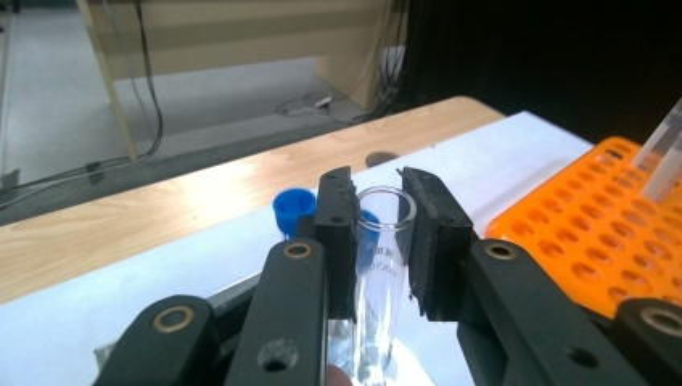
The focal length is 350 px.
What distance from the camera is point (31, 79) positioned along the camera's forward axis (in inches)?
72.14

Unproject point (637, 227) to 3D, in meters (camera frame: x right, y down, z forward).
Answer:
(0.218, 0.025, 0.254)

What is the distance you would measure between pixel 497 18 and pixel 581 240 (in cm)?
114.2

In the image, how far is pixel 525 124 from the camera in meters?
0.469

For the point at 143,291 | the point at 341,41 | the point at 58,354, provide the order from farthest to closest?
the point at 341,41 > the point at 143,291 > the point at 58,354

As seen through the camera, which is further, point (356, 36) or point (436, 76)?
point (356, 36)

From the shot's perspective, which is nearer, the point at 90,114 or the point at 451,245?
the point at 451,245

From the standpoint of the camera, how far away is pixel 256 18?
1338mm

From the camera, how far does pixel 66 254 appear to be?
265mm

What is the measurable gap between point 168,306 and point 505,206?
33.0 cm

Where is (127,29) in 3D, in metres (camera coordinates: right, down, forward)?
(-0.691, -0.531, 1.125)

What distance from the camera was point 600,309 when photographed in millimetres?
199

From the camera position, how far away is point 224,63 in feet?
4.508

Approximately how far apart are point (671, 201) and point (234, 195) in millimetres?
376

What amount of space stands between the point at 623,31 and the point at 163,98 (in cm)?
187.9

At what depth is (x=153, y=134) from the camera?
4.867 feet

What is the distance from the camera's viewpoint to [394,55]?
5.682ft
